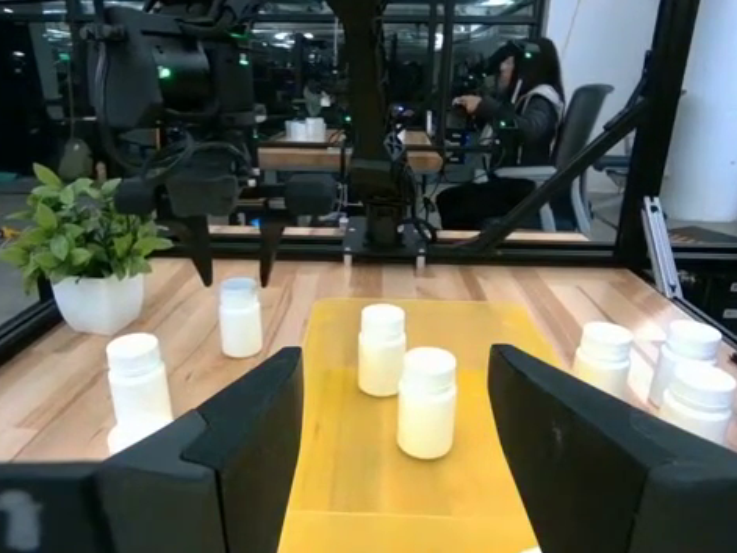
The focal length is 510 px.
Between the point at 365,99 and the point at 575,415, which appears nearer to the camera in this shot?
the point at 575,415

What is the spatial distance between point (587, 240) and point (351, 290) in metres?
0.41

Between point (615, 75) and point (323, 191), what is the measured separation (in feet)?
12.48

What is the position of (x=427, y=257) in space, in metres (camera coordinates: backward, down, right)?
(-0.761, -0.028, 0.088)

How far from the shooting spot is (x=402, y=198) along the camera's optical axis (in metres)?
0.71

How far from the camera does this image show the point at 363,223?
85.1 cm

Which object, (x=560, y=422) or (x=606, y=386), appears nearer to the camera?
(x=560, y=422)

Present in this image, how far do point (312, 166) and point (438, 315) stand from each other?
1.69m

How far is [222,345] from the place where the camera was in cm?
49.1

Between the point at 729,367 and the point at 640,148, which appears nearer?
the point at 729,367

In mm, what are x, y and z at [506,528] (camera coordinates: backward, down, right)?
(-225, 112, 61)

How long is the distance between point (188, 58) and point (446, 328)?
303mm

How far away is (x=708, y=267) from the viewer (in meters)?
0.75

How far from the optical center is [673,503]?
5.3cm

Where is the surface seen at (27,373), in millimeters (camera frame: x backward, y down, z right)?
(-450, 88, -311)

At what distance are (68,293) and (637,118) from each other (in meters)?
0.71

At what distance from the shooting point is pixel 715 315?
768 millimetres

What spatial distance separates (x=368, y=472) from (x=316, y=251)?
46.1 cm

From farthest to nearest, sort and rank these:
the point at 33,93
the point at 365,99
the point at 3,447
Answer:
the point at 33,93 → the point at 365,99 → the point at 3,447

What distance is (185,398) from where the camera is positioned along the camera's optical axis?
0.42m

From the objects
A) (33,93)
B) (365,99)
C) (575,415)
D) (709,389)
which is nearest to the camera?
(575,415)

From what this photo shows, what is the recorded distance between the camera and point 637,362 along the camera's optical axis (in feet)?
1.62

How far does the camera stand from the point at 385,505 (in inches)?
12.55
